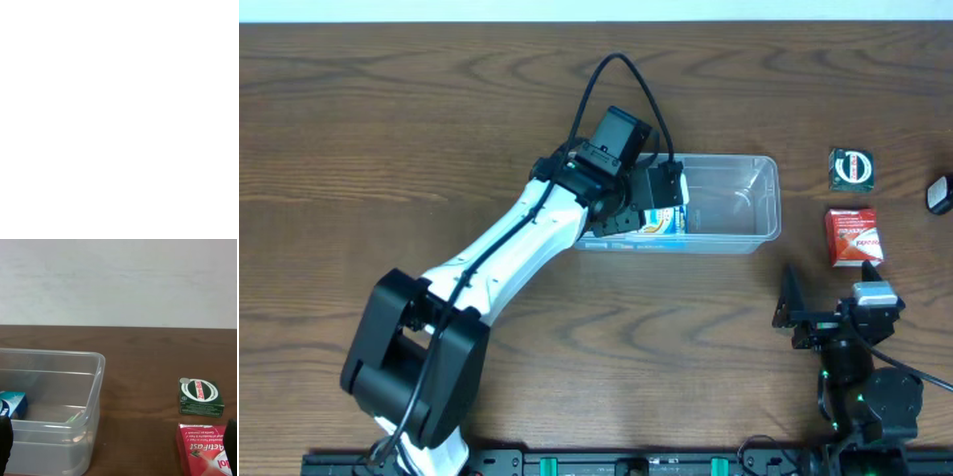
Let me know the depth of pixel (60, 396). In cm, please.
=> 33.1
the depth at the red box @ (205, 449), in cm?
=> 23.4
For this image, determine the depth of pixel (60, 374). In cm, please.
=> 31.0
Check if pixel (21, 317) is closer to camera than pixel (102, 416).
=> no
